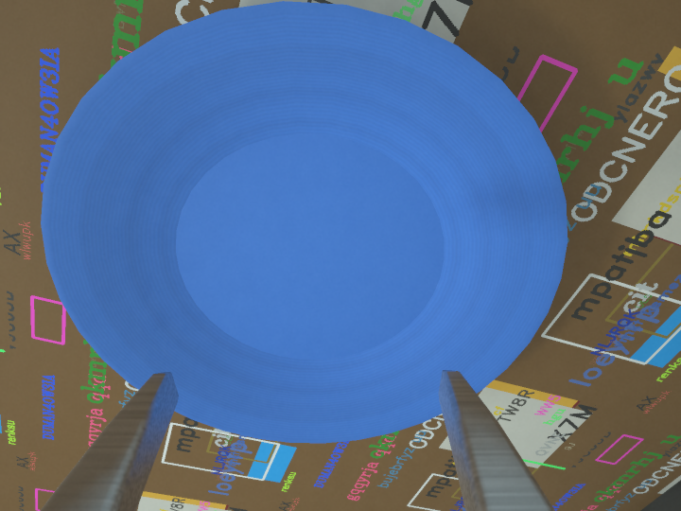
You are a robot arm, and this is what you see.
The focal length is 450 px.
i need the depth for point (x=98, y=401)
Answer:
26.1 centimetres.
How far does the camera sit from point (x=82, y=343)?
Answer:
23.7 centimetres.
Estimate depth: the plate @ (x=304, y=220).
Answer:
19.5 centimetres.
Judging from the image, how far is point (x=308, y=429) from the plate @ (x=304, y=220)?
Answer:
12.2 centimetres.
Which of these two is further from the camera: point (x=308, y=429), point (x=612, y=186)?
Answer:
Point (x=308, y=429).
Is it the case that point (x=480, y=151) lies farther from the camera than point (x=384, y=383)?
Answer:
No.
